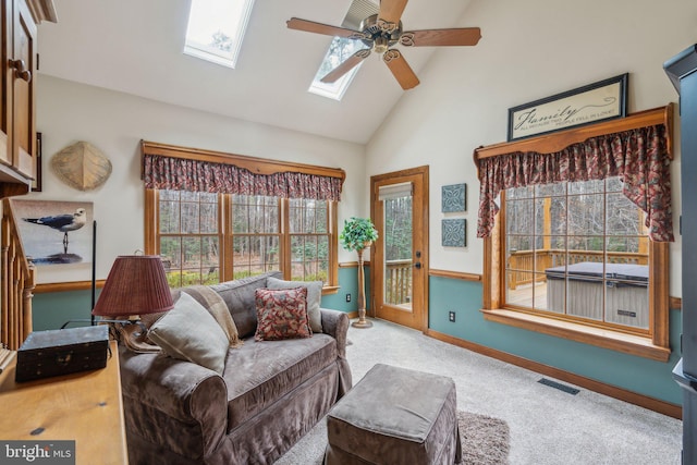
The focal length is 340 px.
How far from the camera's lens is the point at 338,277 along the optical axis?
5.05 metres

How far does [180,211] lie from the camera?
12.4 ft

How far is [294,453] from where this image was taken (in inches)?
82.6

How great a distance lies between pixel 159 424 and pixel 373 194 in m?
4.06

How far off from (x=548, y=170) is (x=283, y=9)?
9.74 feet

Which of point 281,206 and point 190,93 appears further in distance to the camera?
point 281,206

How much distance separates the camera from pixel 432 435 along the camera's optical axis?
157 centimetres

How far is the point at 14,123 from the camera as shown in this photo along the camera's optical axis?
104 centimetres

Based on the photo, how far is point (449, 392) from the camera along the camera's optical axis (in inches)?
74.9

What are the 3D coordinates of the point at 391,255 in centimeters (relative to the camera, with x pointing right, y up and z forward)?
(65, -34, 504)

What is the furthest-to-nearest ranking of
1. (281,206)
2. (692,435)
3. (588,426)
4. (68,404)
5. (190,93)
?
1. (281,206)
2. (190,93)
3. (588,426)
4. (692,435)
5. (68,404)

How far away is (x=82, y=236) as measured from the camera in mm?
3154

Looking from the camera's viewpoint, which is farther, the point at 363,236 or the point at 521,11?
the point at 363,236

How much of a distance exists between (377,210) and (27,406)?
447 cm

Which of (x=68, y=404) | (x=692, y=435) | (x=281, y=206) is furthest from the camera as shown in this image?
(x=281, y=206)

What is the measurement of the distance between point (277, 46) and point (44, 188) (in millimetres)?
2573

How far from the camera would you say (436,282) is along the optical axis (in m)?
4.29

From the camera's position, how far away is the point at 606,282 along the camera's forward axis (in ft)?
9.87

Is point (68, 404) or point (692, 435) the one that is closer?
point (68, 404)

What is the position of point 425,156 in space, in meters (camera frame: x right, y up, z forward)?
(1.01, 1.00, 4.39)

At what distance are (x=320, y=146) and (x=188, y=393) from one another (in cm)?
386

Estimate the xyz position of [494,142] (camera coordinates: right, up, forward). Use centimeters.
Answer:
(158, 98, 363)

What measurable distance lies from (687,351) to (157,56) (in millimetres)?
4308
